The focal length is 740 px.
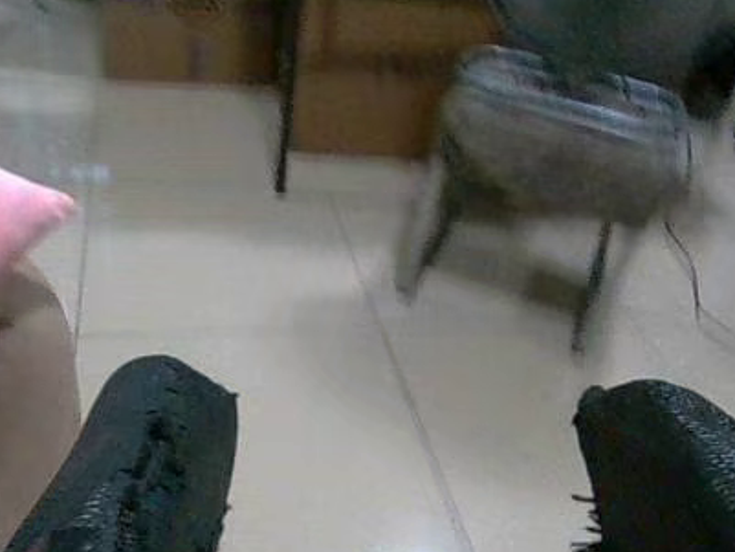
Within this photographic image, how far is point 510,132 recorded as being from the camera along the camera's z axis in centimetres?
123.2

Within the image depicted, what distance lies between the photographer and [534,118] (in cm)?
123.6

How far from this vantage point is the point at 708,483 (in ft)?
0.250

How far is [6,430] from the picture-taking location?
62.2 centimetres

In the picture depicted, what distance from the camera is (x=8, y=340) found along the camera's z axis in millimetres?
697

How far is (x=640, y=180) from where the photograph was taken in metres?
1.197

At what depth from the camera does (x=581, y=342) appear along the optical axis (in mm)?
1404

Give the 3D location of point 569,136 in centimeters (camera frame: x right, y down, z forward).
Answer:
(32.0, -22.0, 121.9)

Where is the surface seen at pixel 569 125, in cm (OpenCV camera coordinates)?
(32.2, -23.9, 122.9)

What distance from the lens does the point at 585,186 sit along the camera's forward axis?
122.3cm

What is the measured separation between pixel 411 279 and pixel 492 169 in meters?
0.302

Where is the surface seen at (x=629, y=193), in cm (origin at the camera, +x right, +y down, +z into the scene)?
(41.4, -12.9, 120.7)

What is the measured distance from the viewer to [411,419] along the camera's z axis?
1.212m
